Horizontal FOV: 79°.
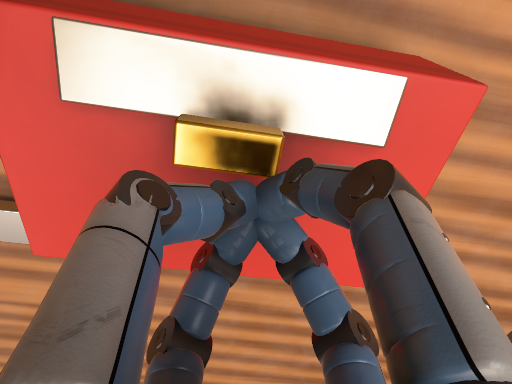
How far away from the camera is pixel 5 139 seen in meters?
0.16

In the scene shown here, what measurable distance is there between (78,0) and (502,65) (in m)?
0.30

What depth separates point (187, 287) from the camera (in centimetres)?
12.1

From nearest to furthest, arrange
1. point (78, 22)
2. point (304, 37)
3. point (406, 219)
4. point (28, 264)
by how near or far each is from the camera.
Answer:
1. point (406, 219)
2. point (78, 22)
3. point (304, 37)
4. point (28, 264)

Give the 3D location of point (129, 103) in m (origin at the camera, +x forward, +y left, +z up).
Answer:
(0.144, 0.059, 0.041)

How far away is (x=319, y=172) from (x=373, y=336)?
0.07 metres

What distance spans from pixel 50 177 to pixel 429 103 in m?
0.20

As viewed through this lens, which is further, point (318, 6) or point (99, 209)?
point (318, 6)

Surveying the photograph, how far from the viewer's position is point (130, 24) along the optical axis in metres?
0.13

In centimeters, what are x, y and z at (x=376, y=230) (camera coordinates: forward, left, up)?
(6.4, -2.5, -0.8)

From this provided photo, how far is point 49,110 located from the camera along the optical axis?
15.0cm

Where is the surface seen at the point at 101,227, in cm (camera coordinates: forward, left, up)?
(6.4, 3.2, -0.7)

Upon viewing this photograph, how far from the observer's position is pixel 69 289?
52 millimetres

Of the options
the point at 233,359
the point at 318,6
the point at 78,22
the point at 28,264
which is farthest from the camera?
the point at 233,359

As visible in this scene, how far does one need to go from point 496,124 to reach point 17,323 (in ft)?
2.04

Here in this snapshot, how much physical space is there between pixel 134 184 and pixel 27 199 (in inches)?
5.76

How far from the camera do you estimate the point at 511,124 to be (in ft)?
0.91

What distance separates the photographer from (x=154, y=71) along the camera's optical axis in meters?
0.14

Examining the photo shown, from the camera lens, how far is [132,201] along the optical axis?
0.07 m

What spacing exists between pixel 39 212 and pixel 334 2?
0.794ft

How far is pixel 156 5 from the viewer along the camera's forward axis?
0.22 m

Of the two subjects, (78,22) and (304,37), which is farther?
(304,37)

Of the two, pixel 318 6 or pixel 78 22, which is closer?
pixel 78 22
